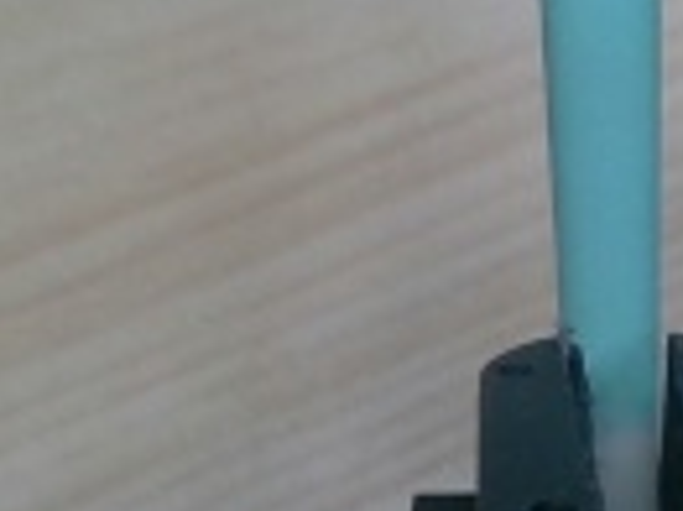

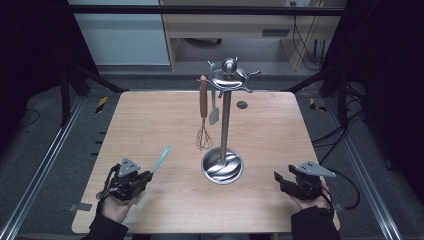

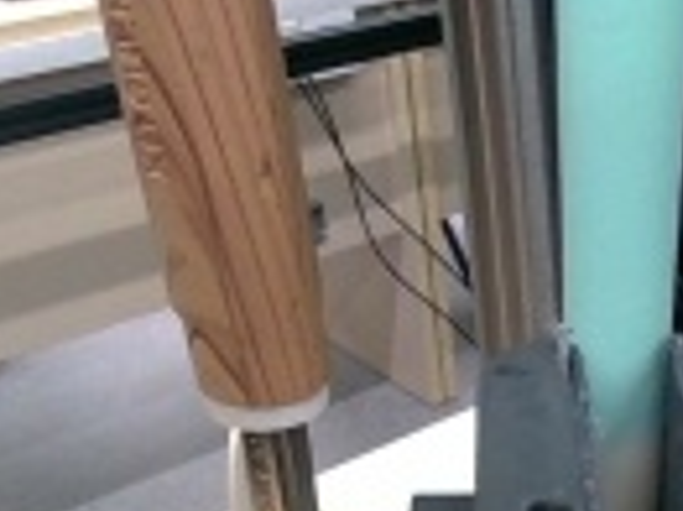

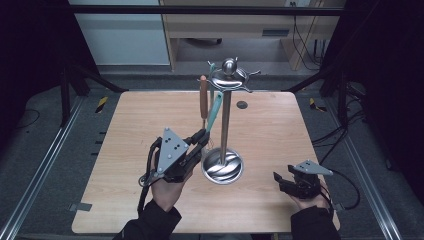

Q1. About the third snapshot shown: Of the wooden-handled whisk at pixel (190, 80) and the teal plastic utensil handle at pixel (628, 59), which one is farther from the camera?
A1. The wooden-handled whisk.

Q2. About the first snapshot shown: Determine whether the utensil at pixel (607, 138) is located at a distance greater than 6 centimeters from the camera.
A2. Yes.

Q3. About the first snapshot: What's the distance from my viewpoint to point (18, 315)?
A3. 21.3 centimeters.

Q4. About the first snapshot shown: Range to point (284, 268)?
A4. 21.3 centimeters.

